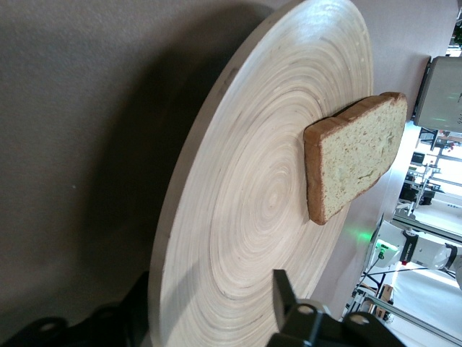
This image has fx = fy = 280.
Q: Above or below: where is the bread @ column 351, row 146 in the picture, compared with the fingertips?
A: above
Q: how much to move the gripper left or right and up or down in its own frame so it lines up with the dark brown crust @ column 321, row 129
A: 8.9 centimeters right, 9.6 centimeters up
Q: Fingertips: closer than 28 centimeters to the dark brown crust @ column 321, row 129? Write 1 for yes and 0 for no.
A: 1
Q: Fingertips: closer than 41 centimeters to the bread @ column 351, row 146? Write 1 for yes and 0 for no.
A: 1
